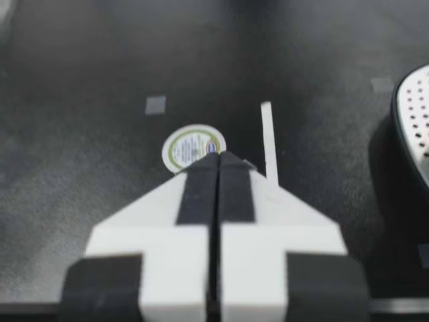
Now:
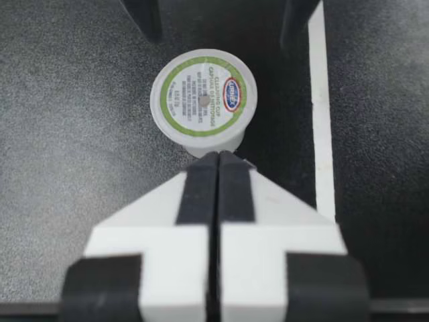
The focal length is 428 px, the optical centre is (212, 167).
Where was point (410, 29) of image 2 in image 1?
[325, 116]
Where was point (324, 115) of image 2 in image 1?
[272, 167]
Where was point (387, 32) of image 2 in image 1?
[311, 118]
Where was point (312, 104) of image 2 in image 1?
[265, 161]
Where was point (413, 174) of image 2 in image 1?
[330, 198]
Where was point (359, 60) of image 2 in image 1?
[294, 135]
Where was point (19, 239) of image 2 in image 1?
[70, 252]
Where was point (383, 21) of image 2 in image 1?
[308, 113]
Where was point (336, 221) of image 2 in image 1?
hidden
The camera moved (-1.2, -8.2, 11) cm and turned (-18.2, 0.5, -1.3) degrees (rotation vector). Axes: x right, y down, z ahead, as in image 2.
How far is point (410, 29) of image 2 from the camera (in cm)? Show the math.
Match in image 1: (325, 116)
Lens distortion: small
Corrected for the turn = (325, 116) rotated by (18.2, -0.5, 1.3) degrees = (334, -29)
Shift in x = 334 - 410 = -76 px
Pixels from centre = 334 - 212 = 122 px
Depth = (focal length * move right - pixels from centre * move ahead) / shift = (428 * (-1.2) - 122 * 11) / (-76) = (-513.6 - 1342) / (-76) = -1855.6 / (-76) = 24.4 cm
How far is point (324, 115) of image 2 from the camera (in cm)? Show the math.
Match in image 1: (272, 167)
Lens distortion: small
Corrected for the turn = (272, 167) rotated by (18.2, -0.5, 1.3) degrees = (273, 28)
Shift in y = 28 - 115 = -87 px
Pixels from centre = 28 - 167 = -139 px
Depth = (focal length * move down - pixels from centre * move ahead) / shift = (428 * (-8.2) - (-139) * 11) / (-87) = (-3509.6 - (-1529)) / (-87) = -1980.6 / (-87) = 22.8 cm
